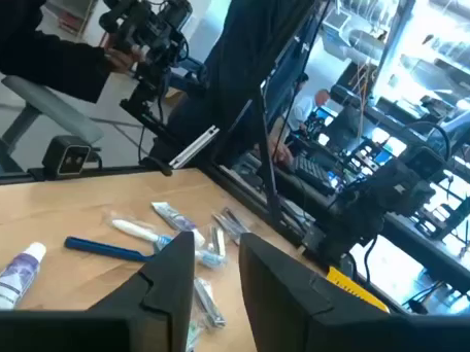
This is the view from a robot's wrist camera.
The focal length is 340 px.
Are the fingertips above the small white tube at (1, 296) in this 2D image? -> yes
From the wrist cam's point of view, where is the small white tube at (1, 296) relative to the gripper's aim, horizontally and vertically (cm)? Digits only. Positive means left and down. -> [14, 10]
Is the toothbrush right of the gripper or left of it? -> left
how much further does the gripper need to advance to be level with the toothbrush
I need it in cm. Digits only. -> 28
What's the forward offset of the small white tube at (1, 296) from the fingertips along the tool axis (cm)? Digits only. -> 9
